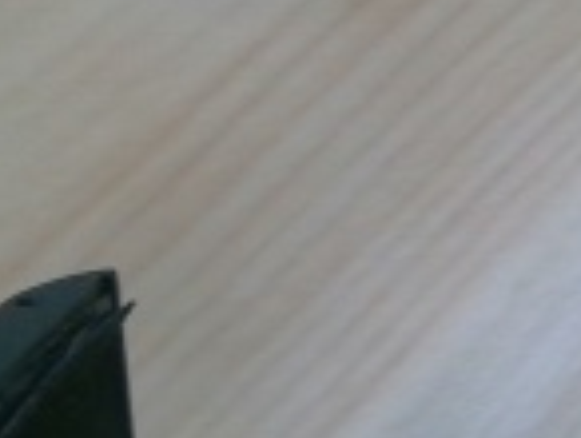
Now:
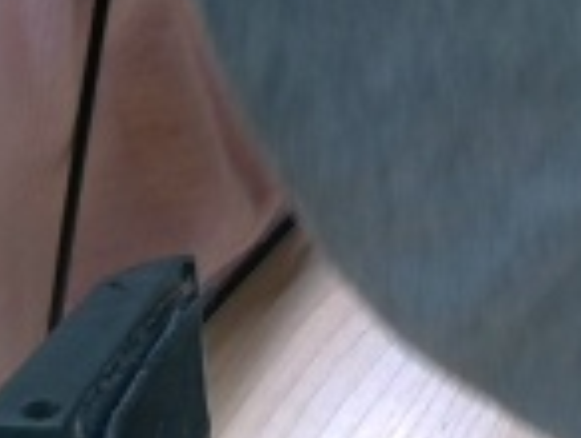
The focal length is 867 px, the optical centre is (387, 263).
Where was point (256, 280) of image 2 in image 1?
out of view
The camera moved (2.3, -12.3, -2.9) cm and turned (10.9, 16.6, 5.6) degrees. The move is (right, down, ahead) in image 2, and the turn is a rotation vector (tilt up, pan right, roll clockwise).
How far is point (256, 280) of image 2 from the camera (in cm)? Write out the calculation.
In image 1: out of view, so can't triangulate
Depth ≈ 30.4 cm
